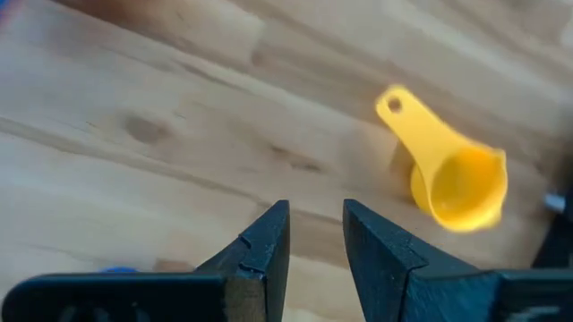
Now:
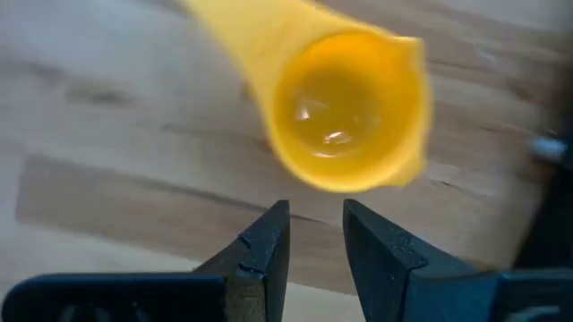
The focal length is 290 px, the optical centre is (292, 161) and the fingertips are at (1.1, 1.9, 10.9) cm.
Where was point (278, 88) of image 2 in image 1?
[434, 175]
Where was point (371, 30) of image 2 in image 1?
[481, 148]
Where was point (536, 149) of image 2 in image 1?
[547, 202]
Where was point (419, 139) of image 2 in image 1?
[500, 203]
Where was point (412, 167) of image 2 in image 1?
[494, 218]
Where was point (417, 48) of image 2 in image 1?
[504, 158]
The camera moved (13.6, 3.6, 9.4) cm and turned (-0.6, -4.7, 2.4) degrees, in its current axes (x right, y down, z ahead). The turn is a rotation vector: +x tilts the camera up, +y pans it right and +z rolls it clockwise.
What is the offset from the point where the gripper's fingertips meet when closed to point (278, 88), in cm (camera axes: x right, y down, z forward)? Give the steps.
In image 1: (434, 175)
Lens distortion: small
With the camera's turn undone = (434, 175) rotated by (0.6, 4.7, -2.4) degrees = (465, 166)
Shift in x = 465 - 278 = 187 px
Pixels from centre = 465 - 292 = 173 px
Depth = (focal length * move right - pixels from centre * move ahead) / shift = (290 * 13.6 - 173 * 9.4) / 187 = (3944 - 1626.2) / 187 = 2317.8 / 187 = 12.4 cm
Right of the camera = (x - centre x) * depth / focal length = (278 - 292) * 12.4 / 290 = -0.6 cm
Down from the camera = (y - centre y) * depth / focal length = (88 - 161) * 12.4 / 290 = -3.1 cm
From the fingertips = (right, down, depth) - fingertips = (-0.6, -3.1, 12.4) - (1.1, 1.9, 10.9) = (-1.7, -5.0, 1.5) cm
Is that point where the fingertips would close? no
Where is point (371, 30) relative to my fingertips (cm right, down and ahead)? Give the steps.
In image 1: (481, 148)
Lens distortion: small
With the camera's turn undone = (481, 148) rotated by (0.6, 4.7, -2.4) degrees = (516, 135)
Shift in x = 516 - 371 = 145 px
Pixels from centre = 516 - 292 = 224 px
Depth = (focal length * move right - pixels from centre * move ahead) / shift = (290 * 13.6 - 224 * 9.4) / 145 = (3944 - 2105.6) / 145 = 1838.4 / 145 = 12.7 cm
Right of the camera = (x - centre x) * depth / focal length = (371 - 292) * 12.7 / 290 = 3.5 cm
Down from the camera = (y - centre y) * depth / focal length = (30 - 161) * 12.7 / 290 = -5.7 cm
From the fingertips = (right, down, depth) - fingertips = (3.5, -5.7, 12.7) - (1.1, 1.9, 10.9) = (2.4, -7.6, 1.8) cm
Is that point where the fingertips would close? no
